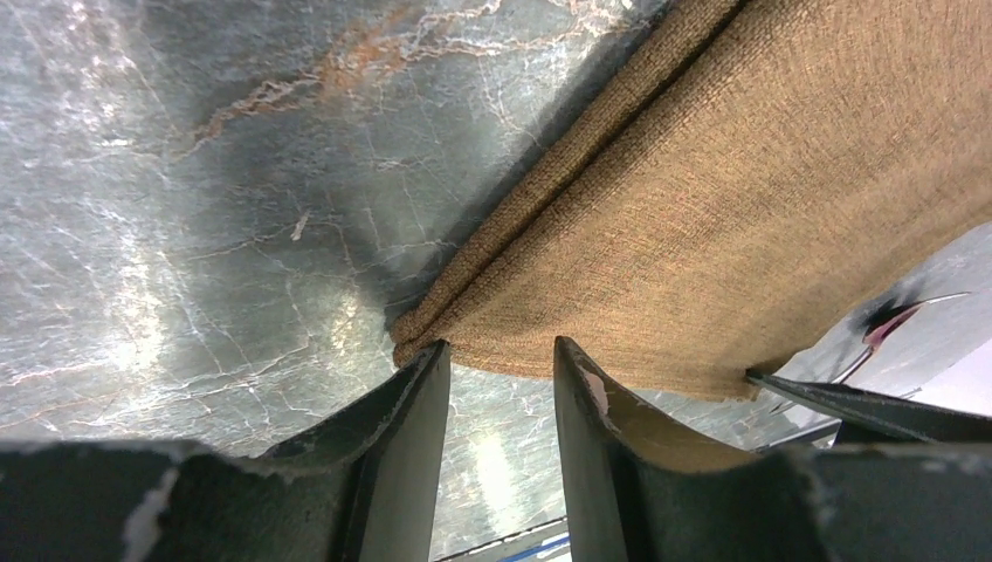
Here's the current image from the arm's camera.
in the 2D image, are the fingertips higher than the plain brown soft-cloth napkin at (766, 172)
nope

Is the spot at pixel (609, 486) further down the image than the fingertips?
yep

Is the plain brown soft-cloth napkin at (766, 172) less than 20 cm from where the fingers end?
yep

